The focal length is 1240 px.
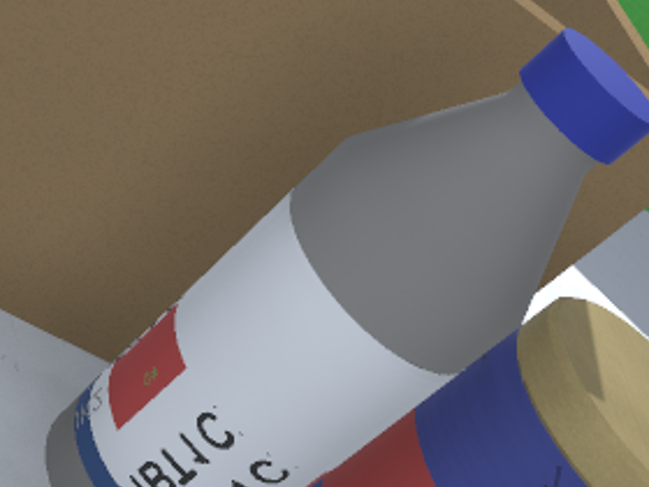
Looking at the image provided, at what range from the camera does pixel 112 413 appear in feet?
1.099

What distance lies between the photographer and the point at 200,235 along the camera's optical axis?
0.373 meters

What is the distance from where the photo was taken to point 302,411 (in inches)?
12.23

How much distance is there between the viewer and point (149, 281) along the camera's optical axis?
0.382 meters

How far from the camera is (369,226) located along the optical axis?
292 millimetres

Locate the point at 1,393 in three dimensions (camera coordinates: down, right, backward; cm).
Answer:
(4.4, -9.5, -35.6)

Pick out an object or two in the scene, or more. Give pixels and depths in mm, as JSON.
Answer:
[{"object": "jar", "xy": [515, 483], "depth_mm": 337}, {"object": "bottle", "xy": [337, 316], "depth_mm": 298}]

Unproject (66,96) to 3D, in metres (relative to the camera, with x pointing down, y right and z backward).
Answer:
(-0.041, -0.070, -0.333)

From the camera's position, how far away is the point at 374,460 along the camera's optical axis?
371mm

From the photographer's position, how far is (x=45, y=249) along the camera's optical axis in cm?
36.7

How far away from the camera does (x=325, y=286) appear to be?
298 mm
